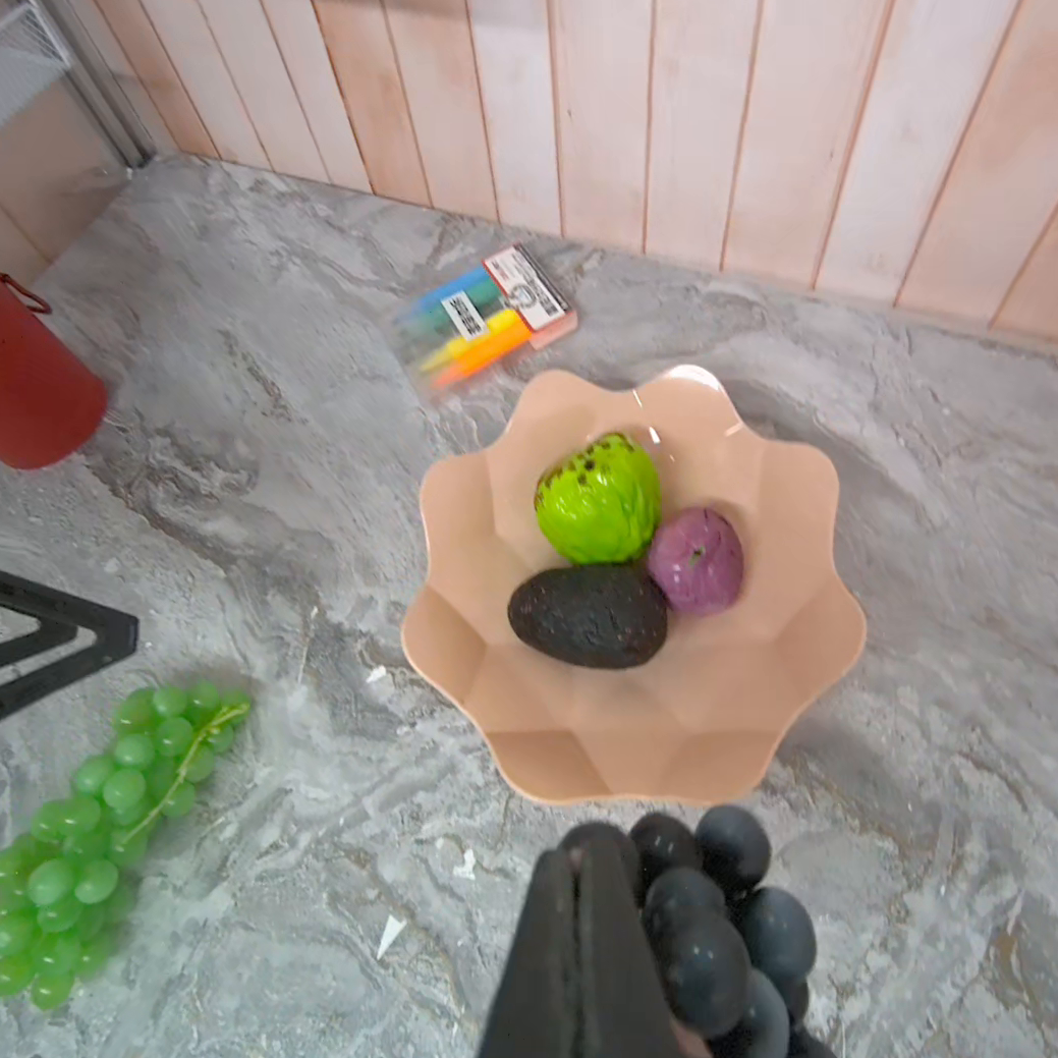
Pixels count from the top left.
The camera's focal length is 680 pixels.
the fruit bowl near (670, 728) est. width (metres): 0.234
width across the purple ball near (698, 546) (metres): 0.051
